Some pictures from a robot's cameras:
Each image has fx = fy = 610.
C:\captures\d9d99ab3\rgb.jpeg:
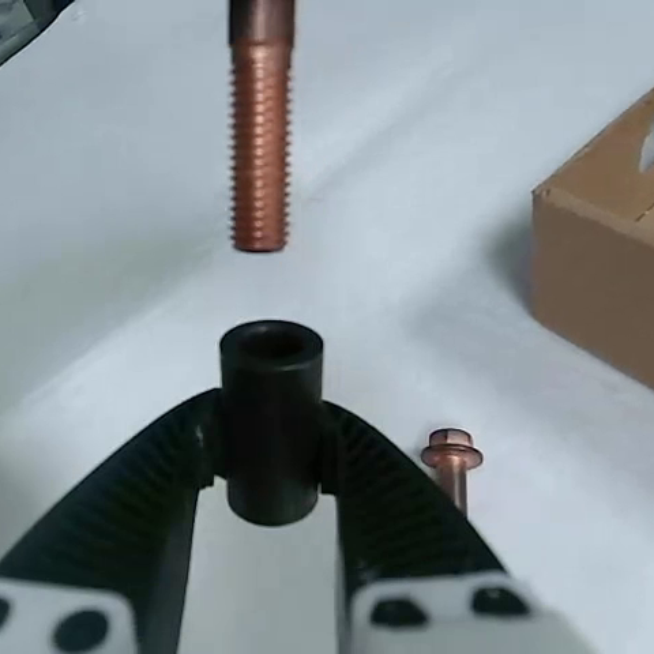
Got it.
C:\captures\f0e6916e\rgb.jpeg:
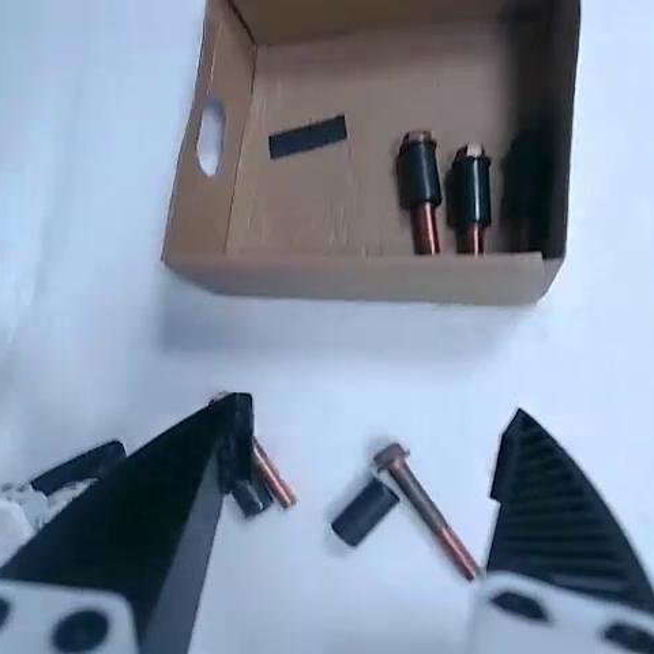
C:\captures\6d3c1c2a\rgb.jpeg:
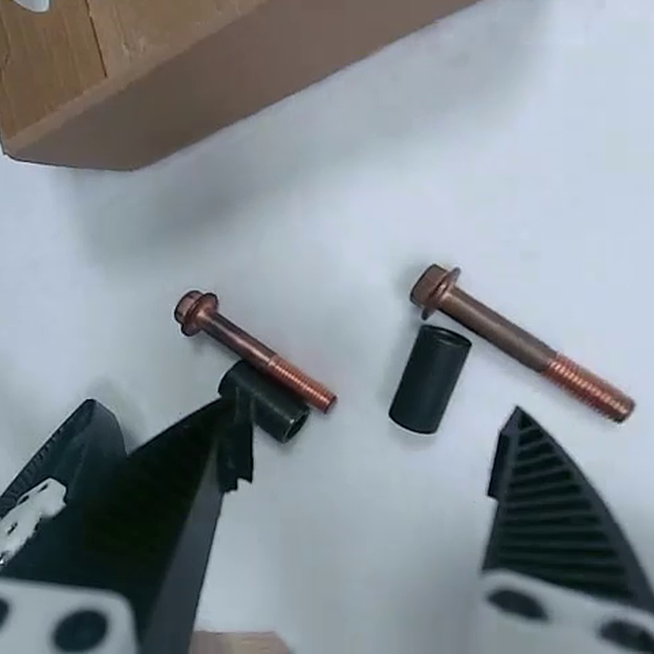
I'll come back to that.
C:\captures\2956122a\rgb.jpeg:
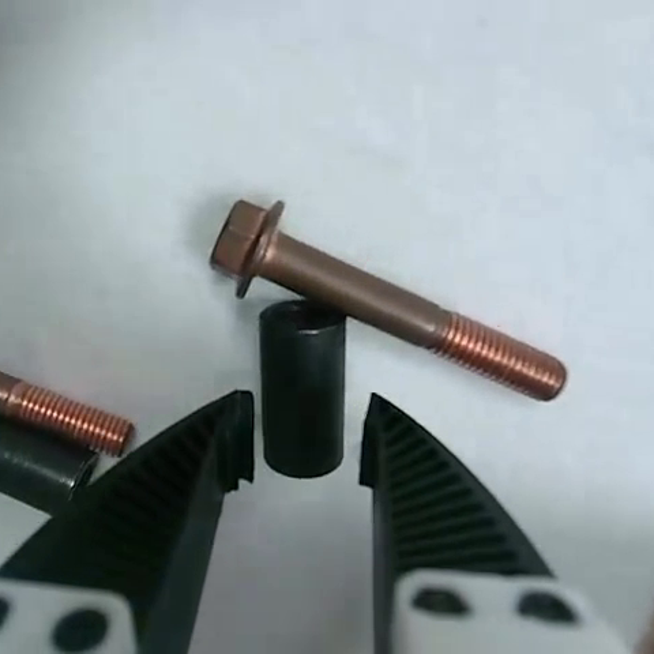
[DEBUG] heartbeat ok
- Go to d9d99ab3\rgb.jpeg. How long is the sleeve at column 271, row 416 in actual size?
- 4.4cm
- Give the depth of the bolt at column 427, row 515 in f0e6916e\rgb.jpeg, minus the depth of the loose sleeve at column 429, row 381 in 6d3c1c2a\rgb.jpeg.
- 9.6cm
